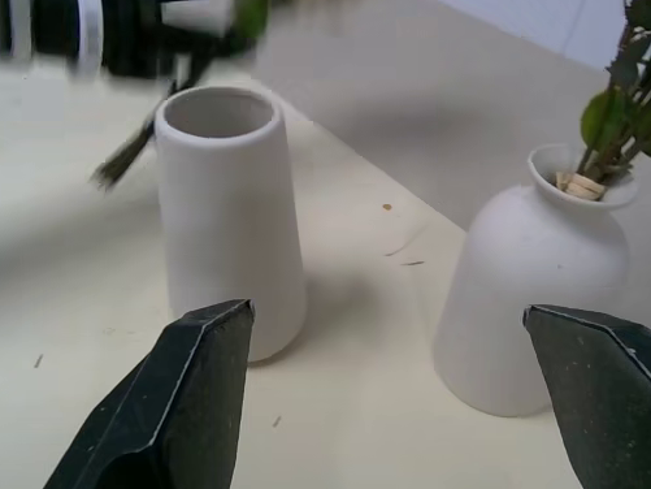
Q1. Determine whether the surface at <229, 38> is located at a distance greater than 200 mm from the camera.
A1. Yes

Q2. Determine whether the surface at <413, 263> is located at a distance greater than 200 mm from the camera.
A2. Yes

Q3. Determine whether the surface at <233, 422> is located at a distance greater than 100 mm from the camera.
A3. No

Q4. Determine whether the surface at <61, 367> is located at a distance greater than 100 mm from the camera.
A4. Yes

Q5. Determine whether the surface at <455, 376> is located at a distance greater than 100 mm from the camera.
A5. Yes

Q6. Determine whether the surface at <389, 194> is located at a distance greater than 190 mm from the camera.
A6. Yes

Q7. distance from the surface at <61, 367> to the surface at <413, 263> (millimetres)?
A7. 234 mm

